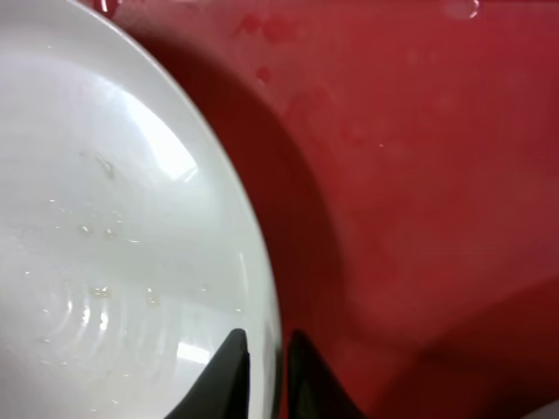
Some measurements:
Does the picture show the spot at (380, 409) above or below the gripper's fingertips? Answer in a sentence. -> The spot at (380, 409) appears below the gripper's fingertips in the picture.
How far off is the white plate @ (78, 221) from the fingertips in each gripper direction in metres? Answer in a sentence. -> Move 0.059 meters to the left, 0.018 meters up and 0.033 meters forward.
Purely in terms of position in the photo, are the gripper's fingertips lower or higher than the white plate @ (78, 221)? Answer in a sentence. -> The gripper's fingertips are lower in the photo.
